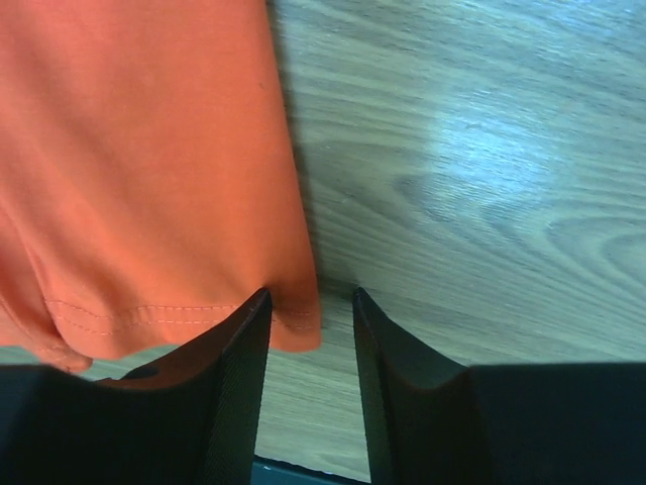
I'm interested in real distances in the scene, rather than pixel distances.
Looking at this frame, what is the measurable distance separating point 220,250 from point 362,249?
0.050 metres

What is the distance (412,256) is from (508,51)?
0.067 meters

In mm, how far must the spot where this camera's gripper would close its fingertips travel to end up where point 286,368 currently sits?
50

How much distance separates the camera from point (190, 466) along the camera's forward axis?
0.216 ft

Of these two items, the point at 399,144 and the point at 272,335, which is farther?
the point at 272,335

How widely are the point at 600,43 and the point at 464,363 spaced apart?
0.121 m

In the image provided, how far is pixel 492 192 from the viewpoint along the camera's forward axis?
121mm

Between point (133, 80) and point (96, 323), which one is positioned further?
point (96, 323)

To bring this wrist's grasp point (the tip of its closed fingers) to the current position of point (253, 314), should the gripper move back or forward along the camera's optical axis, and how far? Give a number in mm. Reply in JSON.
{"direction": "back", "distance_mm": 33}

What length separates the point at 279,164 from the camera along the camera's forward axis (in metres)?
0.120

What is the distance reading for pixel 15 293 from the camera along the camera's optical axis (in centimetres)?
15.1

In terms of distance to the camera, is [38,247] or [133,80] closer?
[133,80]

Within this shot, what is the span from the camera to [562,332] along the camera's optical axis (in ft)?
0.490

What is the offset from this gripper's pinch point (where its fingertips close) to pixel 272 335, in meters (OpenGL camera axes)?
(-0.015, -0.016, -0.008)

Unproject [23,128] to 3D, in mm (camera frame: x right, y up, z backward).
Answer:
(-92, 35, -119)

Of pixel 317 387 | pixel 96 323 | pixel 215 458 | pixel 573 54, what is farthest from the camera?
pixel 317 387

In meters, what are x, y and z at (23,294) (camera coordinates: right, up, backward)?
(-0.118, -0.019, -0.152)

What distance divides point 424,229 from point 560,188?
42 millimetres

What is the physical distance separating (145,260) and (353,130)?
8.8 cm

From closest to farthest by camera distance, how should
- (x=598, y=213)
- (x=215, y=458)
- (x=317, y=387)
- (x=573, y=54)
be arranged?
1. (x=215, y=458)
2. (x=573, y=54)
3. (x=598, y=213)
4. (x=317, y=387)

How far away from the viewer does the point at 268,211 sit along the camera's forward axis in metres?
0.129

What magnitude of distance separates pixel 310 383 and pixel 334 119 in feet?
0.405

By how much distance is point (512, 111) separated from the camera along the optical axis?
0.352 ft

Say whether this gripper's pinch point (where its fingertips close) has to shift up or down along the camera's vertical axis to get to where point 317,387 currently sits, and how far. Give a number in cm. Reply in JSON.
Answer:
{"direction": "down", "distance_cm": 4.7}

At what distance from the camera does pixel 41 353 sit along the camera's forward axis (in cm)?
16.5

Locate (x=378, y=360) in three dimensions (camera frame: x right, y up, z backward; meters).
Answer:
(0.011, -0.024, -0.084)

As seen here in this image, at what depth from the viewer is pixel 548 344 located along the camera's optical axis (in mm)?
153
